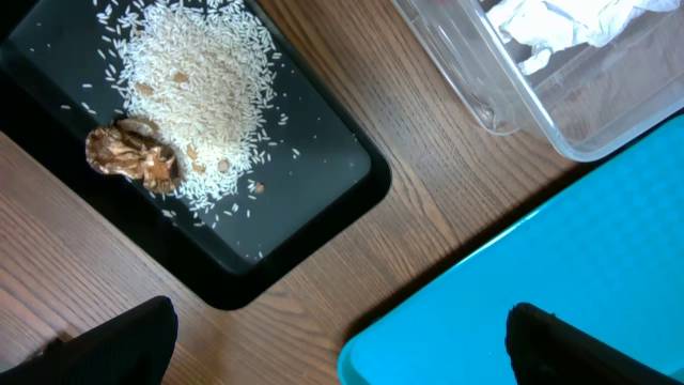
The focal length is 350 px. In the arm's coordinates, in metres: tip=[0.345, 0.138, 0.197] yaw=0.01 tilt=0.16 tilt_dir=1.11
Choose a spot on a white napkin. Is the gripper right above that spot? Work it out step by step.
White napkin: pixel (549, 25)
Spot straight below the gripper: (325, 158)
Gap right in the picture: about 0.148 m
Gap up in the picture: about 0.098 m
Picture right, in the arm's axes = (cos(yaw), sin(yaw)) = (cos(0.01), sin(0.01)) = (1.000, 0.010)
Picture up, in the arm's axes = (-sin(yaw), cos(yaw)) = (-0.010, 1.000)
Move = gap right * picture right + gap up * picture up = 0.148 * (1.000, 0.010) + 0.098 * (-0.010, 1.000) = (0.147, 0.099) m
Goal = tip + move = (0.345, 0.138) + (0.147, 0.099) = (0.492, 0.237) m
Length of the move = sqrt(0.147^2 + 0.099^2) = 0.177 m
Lined up (within 0.02 m)? 0.177 >= 0.02, so no
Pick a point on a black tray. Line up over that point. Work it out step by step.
Black tray: pixel (326, 186)
Spot straight below the gripper: (325, 158)
Gap right in the picture: about 0.001 m
Gap up in the picture: about -0.024 m
Picture right, in the arm's axes = (cos(yaw), sin(yaw)) = (cos(0.01), sin(0.01)) = (1.000, 0.010)
Picture up, in the arm's axes = (-sin(yaw), cos(yaw)) = (-0.010, 1.000)
Move = gap right * picture right + gap up * picture up = 0.001 * (1.000, 0.010) + (-0.024) * (-0.010, 1.000) = (0.001, -0.024) m
Goal = tip + move = (0.345, 0.138) + (0.001, -0.024) = (0.346, 0.114) m
Length of the move = sqrt(0.001^2 + (-0.024)^2) = 0.024 m
Lined up before the move (within 0.02 m)? 0.024 >= 0.02, so no
